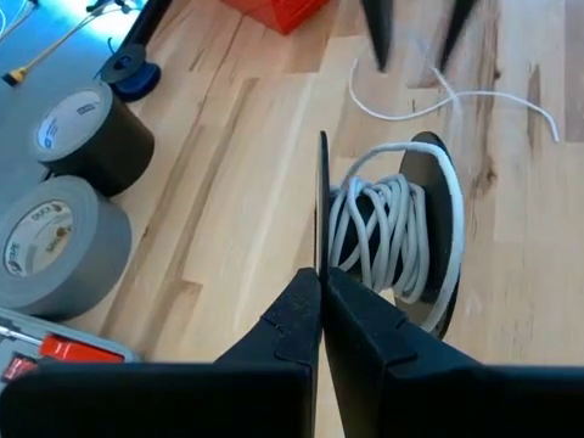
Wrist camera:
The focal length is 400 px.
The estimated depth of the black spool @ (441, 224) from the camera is 5 inches.
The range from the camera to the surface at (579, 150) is 12 inches.
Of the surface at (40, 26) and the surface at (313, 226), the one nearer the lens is the surface at (313, 226).
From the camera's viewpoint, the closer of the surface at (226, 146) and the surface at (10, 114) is the surface at (226, 146).
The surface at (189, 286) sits 14 inches from the camera.
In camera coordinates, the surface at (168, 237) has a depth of 15 inches.
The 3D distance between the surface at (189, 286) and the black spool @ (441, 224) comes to 11 inches.
